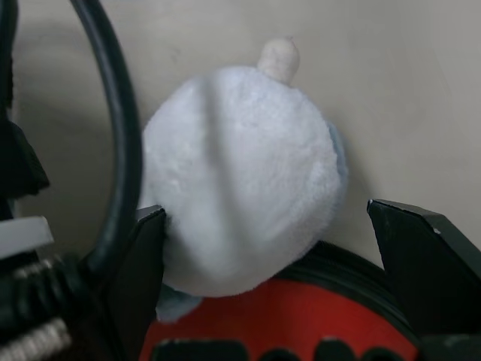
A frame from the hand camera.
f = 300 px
The physical width of the whitish fuzzy ball comes out to 6cm.
The distance from the camera to the whitish fuzzy ball is 9cm.
